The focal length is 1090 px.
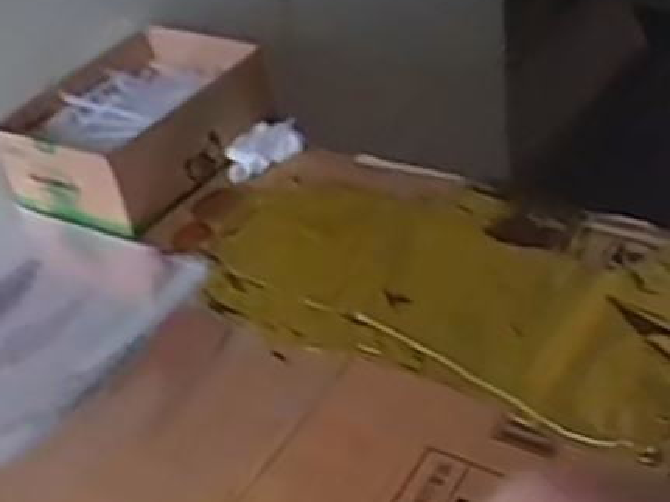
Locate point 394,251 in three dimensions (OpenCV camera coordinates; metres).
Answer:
(0.042, 0.000, 0.763)

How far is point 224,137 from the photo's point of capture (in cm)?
87.6

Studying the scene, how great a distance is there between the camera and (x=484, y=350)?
2.212 feet

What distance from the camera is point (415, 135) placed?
1.311 meters

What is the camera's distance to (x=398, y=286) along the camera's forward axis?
731 millimetres

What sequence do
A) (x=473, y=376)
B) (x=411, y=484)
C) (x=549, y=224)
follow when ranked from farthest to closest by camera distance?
1. (x=549, y=224)
2. (x=473, y=376)
3. (x=411, y=484)

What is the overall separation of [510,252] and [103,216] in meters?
0.302

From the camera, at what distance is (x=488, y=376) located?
26.16 inches

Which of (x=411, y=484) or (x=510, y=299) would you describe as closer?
(x=411, y=484)

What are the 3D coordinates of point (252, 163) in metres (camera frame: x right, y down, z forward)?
(-0.066, -0.070, 0.879)

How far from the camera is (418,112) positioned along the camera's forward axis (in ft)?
4.191

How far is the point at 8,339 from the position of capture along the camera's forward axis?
0.745 metres

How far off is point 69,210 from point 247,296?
18.7 cm

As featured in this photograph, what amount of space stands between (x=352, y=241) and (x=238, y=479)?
233 mm

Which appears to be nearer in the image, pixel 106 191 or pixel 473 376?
pixel 473 376

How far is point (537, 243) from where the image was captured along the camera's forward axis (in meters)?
0.765

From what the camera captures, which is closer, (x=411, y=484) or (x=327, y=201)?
(x=411, y=484)

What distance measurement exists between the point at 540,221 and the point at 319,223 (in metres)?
0.161

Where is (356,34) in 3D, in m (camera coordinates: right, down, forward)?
(0.024, -0.238, 1.199)

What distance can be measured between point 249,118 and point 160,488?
364 millimetres

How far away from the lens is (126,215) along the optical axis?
80.5cm

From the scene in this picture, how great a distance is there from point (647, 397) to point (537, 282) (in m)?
0.119

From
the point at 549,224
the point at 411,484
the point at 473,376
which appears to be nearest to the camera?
the point at 411,484
